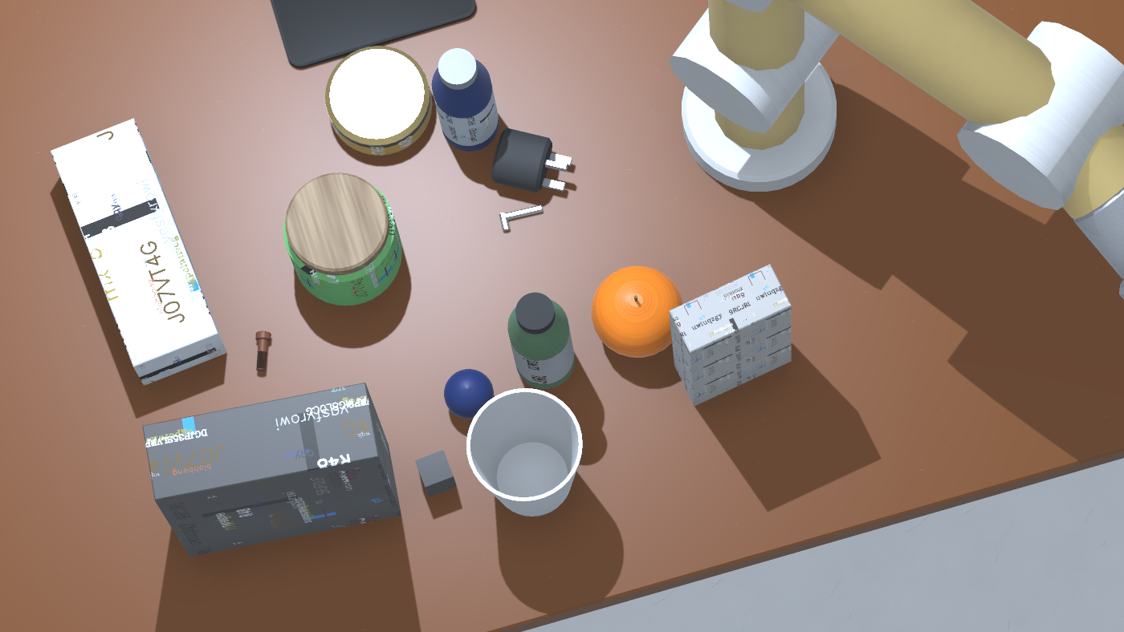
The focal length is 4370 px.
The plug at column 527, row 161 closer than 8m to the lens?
Yes
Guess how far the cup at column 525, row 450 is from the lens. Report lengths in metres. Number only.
3.48
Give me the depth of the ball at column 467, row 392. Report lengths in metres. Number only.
3.46
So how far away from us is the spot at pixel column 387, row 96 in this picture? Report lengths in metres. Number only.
3.53
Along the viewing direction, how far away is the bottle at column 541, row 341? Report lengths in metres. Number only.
3.38
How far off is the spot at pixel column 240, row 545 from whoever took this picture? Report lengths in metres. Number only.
3.47
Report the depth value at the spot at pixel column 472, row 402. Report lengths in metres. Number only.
3.46
